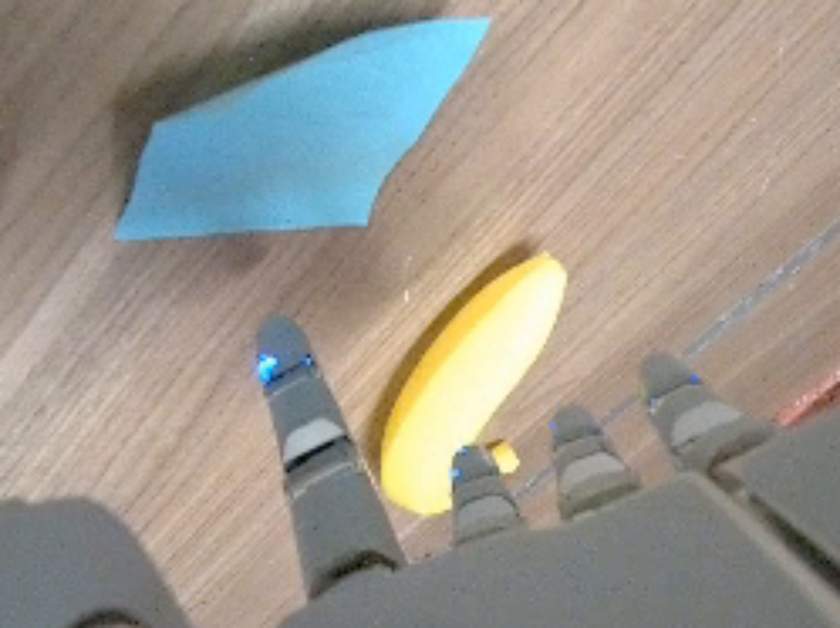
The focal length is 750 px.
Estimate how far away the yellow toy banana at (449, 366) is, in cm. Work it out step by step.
Real size ~ 4.2 cm
Opposite edges: (418, 348), (505, 399)
Size in pixels = sqrt((505 - 418)**2 + (399 - 348)**2) = 101 px
Distance = focal length * real size / size in pixels = 750 * 4.2 / 101 = 31.2 cm
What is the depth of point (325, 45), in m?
0.18
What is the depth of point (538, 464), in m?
0.47
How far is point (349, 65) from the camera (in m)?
0.18
